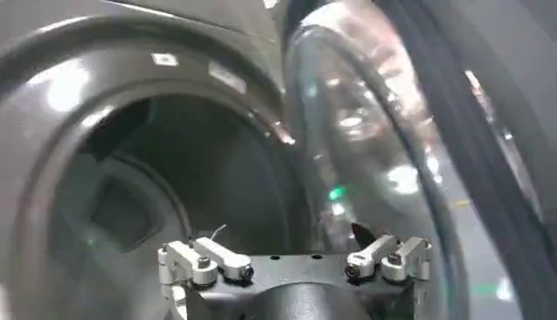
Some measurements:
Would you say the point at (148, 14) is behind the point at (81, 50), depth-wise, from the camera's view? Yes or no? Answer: yes
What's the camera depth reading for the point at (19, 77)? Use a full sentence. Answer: The distance from the camera to the point at (19, 77) comes out to 273 mm.
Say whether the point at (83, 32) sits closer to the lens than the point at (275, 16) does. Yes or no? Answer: yes
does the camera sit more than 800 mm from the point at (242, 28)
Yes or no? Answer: no
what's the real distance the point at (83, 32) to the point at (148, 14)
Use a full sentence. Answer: The distance from the point at (83, 32) to the point at (148, 14) is 95 mm.
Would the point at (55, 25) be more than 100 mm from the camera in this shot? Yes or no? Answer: yes
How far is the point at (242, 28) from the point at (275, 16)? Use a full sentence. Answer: The actual distance between the point at (242, 28) and the point at (275, 16) is close to 228 mm.
